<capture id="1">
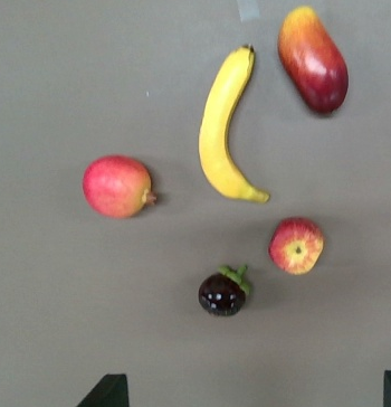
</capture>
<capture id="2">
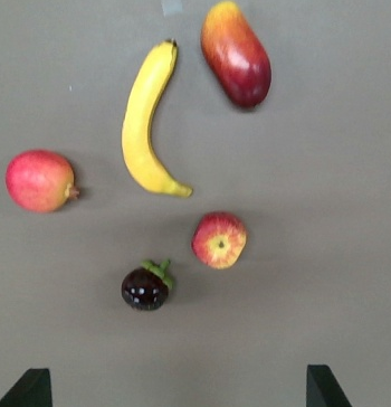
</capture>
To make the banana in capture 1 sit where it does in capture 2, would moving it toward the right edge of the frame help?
no
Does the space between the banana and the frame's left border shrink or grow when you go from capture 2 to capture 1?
grow
